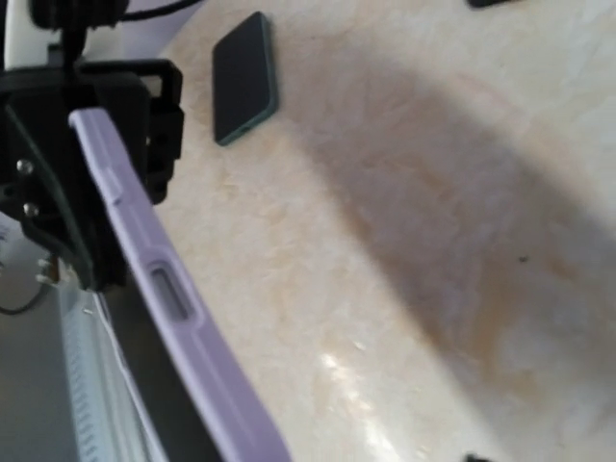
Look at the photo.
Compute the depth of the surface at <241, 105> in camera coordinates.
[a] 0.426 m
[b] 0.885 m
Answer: a
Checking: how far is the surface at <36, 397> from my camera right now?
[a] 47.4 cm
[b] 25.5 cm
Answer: a
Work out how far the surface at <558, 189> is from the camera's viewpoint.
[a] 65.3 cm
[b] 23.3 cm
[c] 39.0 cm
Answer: b
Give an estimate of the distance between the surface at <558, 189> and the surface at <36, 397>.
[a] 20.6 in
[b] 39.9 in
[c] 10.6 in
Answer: a
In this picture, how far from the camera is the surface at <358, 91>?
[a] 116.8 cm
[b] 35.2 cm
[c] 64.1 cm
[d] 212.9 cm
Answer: b
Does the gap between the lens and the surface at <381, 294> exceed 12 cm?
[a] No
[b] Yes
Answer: b
